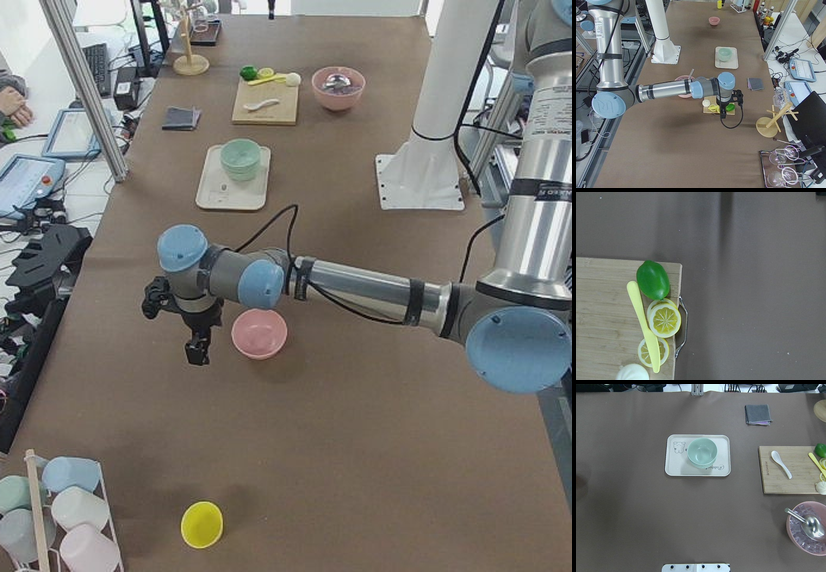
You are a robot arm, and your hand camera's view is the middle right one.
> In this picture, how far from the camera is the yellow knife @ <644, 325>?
0.331 metres
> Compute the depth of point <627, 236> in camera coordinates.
0.366 metres
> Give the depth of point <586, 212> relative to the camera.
0.376 metres
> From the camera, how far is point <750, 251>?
0.348 metres
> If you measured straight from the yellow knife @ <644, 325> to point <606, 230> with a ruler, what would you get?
0.210 metres
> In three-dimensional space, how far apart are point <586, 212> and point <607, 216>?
0.046 metres
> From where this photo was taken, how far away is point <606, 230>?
0.370 metres
